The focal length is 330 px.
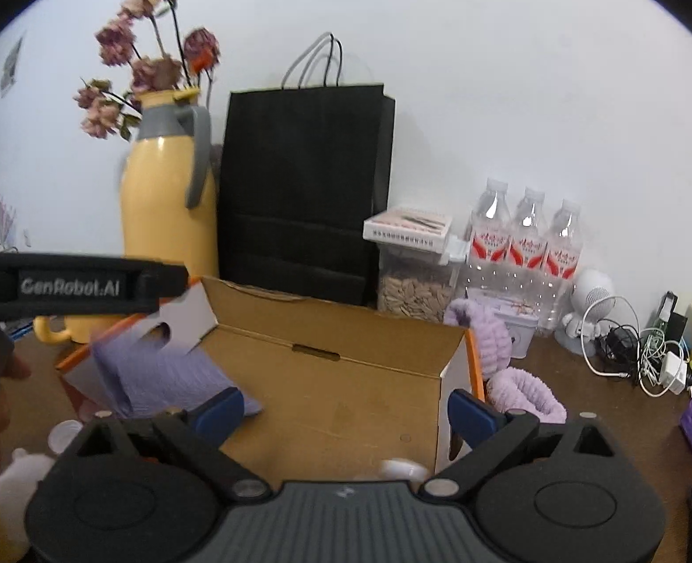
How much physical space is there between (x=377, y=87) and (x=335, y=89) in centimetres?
6.1

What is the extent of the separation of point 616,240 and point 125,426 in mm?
638

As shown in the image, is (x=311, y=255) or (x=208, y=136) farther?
(x=311, y=255)

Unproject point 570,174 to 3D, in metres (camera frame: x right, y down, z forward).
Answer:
(0.356, -0.180, 0.415)

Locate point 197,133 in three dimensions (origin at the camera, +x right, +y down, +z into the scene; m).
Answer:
(-0.163, -0.169, 0.313)

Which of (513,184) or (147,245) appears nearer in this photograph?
(147,245)

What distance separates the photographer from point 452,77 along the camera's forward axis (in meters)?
0.424

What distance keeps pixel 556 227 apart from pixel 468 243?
155 millimetres

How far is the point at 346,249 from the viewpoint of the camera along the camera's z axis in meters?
0.446

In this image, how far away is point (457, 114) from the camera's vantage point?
1.458 feet

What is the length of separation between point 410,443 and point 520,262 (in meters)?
0.321

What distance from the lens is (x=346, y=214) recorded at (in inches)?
16.97

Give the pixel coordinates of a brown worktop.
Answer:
(618, 404)

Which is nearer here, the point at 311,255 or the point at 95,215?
the point at 311,255

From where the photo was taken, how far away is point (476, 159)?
46.0 centimetres

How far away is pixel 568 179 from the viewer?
419mm

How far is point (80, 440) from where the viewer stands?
57mm

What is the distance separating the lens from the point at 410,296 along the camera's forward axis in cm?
42.7
